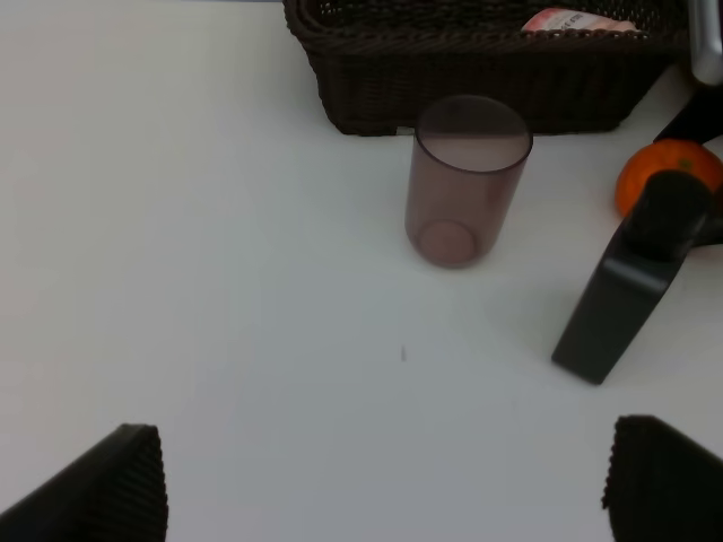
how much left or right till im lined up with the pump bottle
right 12.7 centimeters
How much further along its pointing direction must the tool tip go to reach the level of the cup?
27.3 centimeters
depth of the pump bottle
33.8 centimeters
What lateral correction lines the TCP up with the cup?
right 5.4 centimeters
